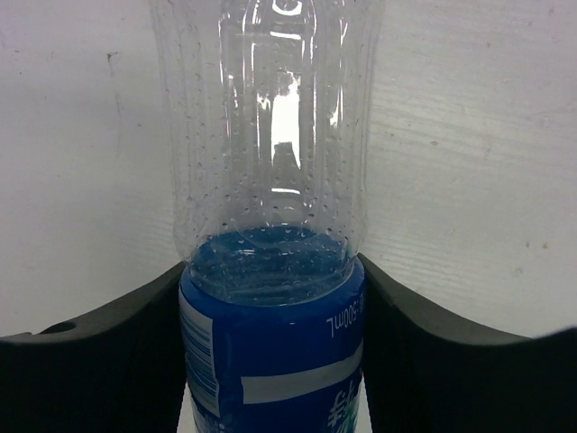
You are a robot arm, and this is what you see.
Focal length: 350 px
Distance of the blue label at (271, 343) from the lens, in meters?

Approximately 0.090m.

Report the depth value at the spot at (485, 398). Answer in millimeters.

The spot at (485, 398) sits about 50mm away.

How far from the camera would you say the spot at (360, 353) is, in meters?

About 0.107m.

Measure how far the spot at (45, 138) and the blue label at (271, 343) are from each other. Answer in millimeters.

Roughly 136mm.

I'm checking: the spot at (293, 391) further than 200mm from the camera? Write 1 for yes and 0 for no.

0

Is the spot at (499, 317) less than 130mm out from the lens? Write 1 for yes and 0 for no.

0

